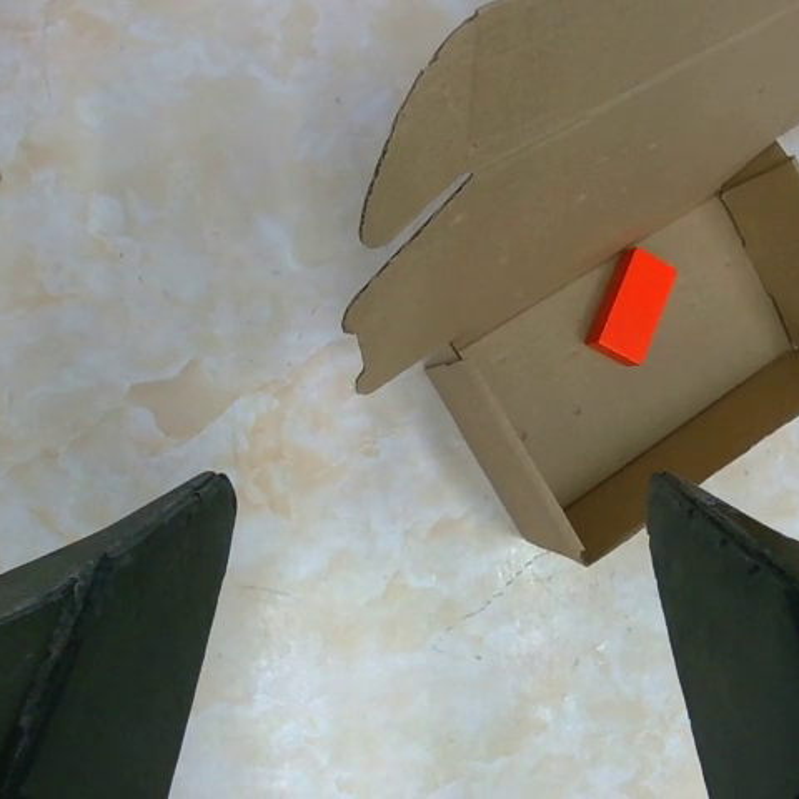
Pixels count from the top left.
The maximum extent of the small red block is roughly 0.052m.
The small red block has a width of 0.028m.
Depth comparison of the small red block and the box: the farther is the small red block.
